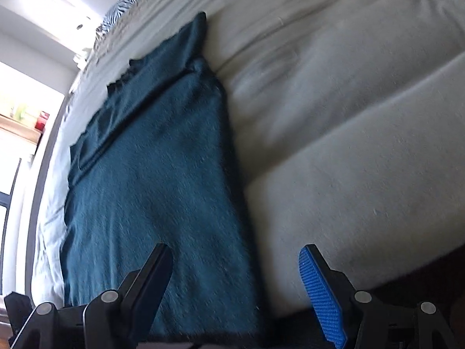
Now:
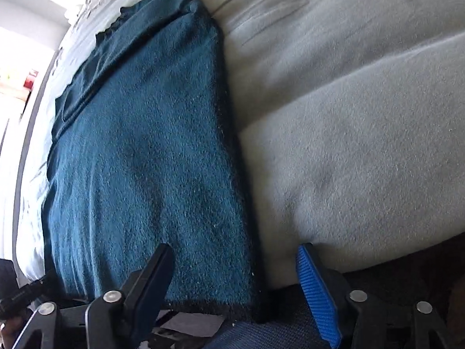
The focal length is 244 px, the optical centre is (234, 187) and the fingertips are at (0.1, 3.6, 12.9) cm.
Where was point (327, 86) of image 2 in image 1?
[317, 144]
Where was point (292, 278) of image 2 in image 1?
[294, 307]
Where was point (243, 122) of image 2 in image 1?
[247, 180]
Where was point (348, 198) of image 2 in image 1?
[334, 241]
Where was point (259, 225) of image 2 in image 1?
[262, 267]
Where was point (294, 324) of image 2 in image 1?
[295, 347]
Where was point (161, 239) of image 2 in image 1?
[180, 280]
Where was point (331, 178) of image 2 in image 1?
[319, 225]
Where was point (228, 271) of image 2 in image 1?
[237, 306]
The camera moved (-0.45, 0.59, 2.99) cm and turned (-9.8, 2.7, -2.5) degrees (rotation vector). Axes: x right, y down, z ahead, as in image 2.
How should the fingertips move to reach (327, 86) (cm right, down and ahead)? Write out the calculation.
Same point in image 1: (317, 144)
Lens distortion: too large to triangulate
Estimated depth ≈ 14.8 cm
Right of the camera ≈ 6.4 cm
Down from the camera ≈ -6.9 cm
From the fingertips = (right, down, depth) − fingertips = (6.4, -6.9, 14.8) − (0.1, 3.6, 12.9) = (6.3, -10.5, 1.9) cm
Is that point where the fingertips would close? no
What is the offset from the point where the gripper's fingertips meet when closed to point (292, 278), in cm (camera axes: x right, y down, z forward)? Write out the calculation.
Same point in image 1: (294, 307)
Lens distortion: too large to triangulate
Estimated depth ≈ 12.8 cm
Right of the camera ≈ 3.2 cm
Down from the camera ≈ 5.1 cm
From the fingertips = (right, down, depth) − fingertips = (3.2, 5.1, 12.8) − (0.1, 3.6, 12.9) = (3.1, 1.5, -0.1) cm
Is that point where the fingertips would close? maybe
